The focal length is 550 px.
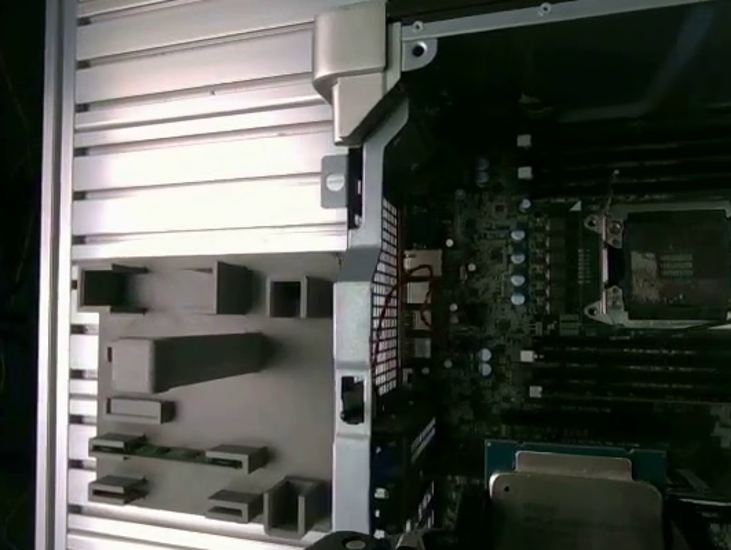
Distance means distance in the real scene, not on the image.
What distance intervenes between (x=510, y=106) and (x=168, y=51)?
27.6cm

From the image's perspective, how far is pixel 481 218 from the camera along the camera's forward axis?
33.1 cm

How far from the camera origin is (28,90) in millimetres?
1516

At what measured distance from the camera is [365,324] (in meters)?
0.207

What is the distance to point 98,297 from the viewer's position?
0.397 meters

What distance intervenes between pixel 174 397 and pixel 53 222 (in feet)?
0.615

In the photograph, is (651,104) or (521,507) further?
(651,104)

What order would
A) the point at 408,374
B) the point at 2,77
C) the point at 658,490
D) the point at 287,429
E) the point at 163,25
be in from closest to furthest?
the point at 658,490
the point at 408,374
the point at 287,429
the point at 163,25
the point at 2,77

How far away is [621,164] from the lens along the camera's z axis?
310 mm

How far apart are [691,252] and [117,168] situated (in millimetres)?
405

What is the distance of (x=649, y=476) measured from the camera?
0.393 feet

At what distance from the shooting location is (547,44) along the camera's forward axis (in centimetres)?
21.8

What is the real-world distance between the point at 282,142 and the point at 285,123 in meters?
0.014

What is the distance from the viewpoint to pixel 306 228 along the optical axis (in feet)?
1.266

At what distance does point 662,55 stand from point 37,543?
52.6 cm

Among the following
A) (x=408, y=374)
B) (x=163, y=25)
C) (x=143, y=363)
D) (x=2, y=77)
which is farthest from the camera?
(x=2, y=77)

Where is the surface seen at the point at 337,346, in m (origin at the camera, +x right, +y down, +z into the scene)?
(-0.011, 0.028, 0.210)

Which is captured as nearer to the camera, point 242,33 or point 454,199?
point 454,199

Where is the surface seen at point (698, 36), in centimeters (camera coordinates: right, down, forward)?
(12.6, -9.0, 21.2)

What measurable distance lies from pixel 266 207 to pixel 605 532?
0.324m

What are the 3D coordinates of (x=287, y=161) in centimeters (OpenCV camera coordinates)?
(-5.6, -8.0, 39.2)

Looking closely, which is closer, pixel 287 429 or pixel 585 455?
pixel 585 455

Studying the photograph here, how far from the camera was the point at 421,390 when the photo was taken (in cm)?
32.2
